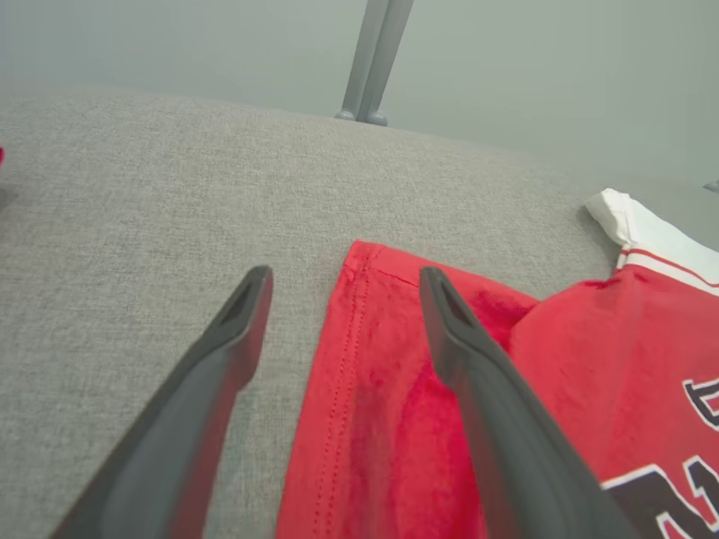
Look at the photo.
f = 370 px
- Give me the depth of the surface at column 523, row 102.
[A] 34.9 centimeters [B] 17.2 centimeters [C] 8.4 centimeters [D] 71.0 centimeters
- D
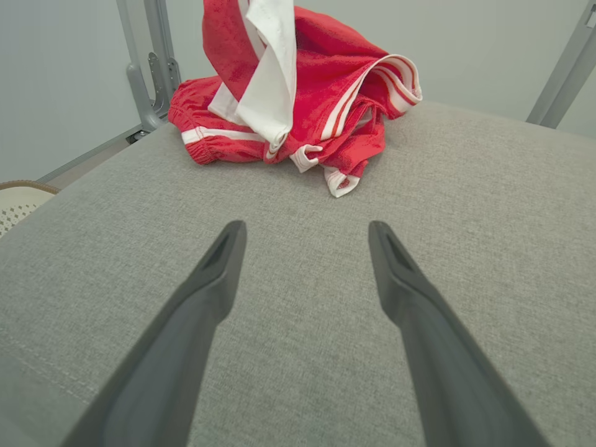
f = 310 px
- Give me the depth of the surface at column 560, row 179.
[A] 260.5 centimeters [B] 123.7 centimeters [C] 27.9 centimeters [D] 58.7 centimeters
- C
